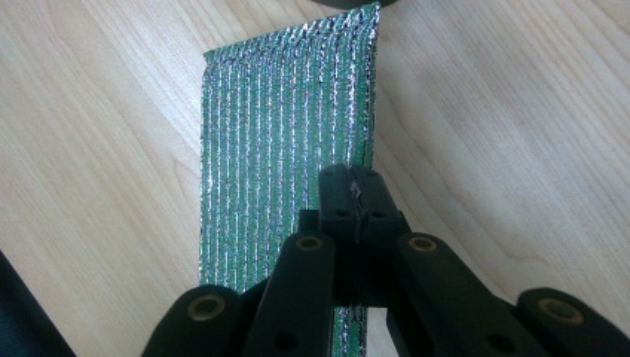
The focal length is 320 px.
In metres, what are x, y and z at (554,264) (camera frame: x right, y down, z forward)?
(0.120, 0.043, 0.160)

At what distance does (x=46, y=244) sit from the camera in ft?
0.635

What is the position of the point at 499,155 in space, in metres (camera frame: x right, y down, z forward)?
(0.092, -0.011, 0.159)

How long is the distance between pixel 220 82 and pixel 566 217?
0.186 metres

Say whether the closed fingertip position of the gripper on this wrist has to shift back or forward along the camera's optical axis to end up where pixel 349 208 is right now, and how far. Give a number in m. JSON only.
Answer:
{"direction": "back", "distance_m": 0.029}

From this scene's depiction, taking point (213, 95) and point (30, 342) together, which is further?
point (30, 342)

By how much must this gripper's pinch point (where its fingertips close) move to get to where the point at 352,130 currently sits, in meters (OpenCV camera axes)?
(0.006, -0.025, 0.010)

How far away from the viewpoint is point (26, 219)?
194 millimetres

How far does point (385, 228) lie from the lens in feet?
0.255

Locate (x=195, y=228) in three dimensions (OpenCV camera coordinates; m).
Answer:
(-0.067, 0.028, 0.181)

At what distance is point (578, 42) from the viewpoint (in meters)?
0.150

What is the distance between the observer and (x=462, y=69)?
0.157 m

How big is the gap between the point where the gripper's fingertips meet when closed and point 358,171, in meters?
0.012

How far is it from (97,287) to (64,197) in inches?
2.25

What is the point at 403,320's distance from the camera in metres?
0.069

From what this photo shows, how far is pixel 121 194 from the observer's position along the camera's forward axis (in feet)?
0.605

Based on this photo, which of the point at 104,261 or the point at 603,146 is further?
the point at 104,261

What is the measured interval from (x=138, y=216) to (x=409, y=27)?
178 mm

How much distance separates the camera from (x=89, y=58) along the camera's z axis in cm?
18.1

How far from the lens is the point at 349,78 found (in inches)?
4.77

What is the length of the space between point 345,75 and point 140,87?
122mm

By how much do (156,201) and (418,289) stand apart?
0.536 feet

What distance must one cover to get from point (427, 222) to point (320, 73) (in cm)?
9.3

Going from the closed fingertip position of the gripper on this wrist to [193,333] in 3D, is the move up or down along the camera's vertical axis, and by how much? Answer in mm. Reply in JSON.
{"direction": "down", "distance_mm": 18}

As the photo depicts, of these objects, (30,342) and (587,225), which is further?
(30,342)
